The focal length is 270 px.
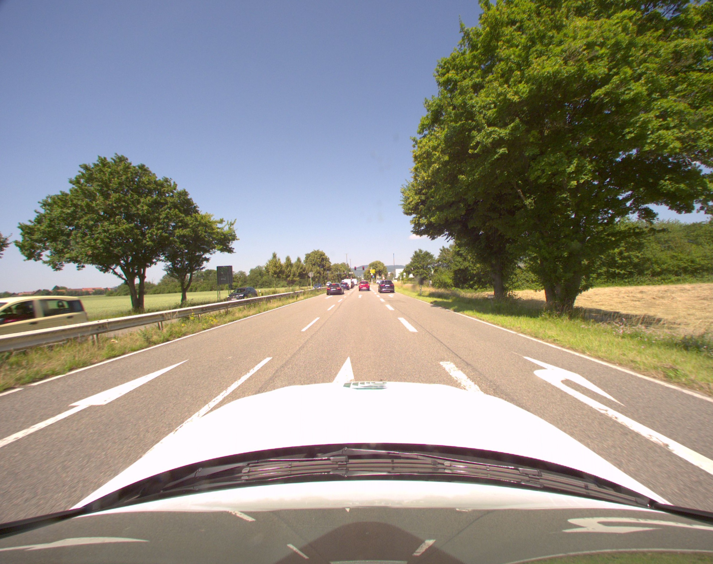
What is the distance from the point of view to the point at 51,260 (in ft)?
63.5

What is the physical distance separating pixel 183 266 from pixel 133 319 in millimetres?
23984

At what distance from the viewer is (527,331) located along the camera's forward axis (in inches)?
289

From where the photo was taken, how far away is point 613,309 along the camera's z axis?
56.5ft

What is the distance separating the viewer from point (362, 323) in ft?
31.6

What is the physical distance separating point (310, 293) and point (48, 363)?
24.2 metres

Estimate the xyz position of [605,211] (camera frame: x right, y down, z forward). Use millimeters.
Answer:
(8755, -2431, 9562)

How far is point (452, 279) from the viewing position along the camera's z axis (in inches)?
1801

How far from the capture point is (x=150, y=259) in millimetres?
23467

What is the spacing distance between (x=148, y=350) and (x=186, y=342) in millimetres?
801

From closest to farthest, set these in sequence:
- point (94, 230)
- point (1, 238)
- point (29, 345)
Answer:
point (29, 345) → point (1, 238) → point (94, 230)

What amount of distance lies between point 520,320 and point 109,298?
14204 mm

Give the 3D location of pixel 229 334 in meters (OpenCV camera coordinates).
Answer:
(-4.03, 1.62, 8.15)

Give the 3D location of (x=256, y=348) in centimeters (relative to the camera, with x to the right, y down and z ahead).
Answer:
(-245, 157, 623)

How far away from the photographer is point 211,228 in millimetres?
28423

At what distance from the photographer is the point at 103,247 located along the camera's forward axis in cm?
1962

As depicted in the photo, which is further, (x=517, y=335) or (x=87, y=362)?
(x=517, y=335)

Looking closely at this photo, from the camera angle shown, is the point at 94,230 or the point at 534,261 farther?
the point at 94,230

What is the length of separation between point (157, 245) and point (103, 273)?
5215 mm

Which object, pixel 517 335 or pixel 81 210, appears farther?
pixel 81 210

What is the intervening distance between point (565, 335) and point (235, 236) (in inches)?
1258

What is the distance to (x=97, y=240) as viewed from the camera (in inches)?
775

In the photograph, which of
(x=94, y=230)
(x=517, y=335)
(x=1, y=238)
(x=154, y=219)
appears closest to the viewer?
(x=517, y=335)
